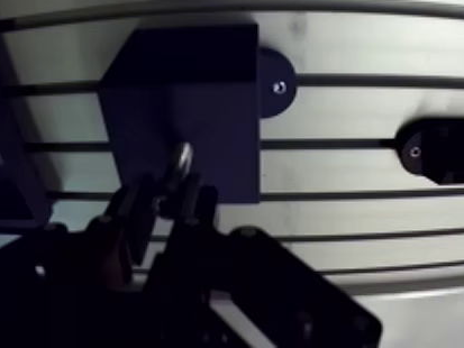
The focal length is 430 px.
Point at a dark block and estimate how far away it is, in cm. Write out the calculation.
Position in the image: (178, 92)
Endpoints: (104, 116), (259, 113)
Size in the image = √((259 − 104)² + (116 − 113)²) = 155 px
Real size ≈ 7.4 cm
Distance = focal length × real size ÷ size in the image = 430 × 7.4 ÷ 155 = 20.5 cm
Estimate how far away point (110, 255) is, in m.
0.117
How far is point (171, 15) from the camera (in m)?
0.239
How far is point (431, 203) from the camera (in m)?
0.329
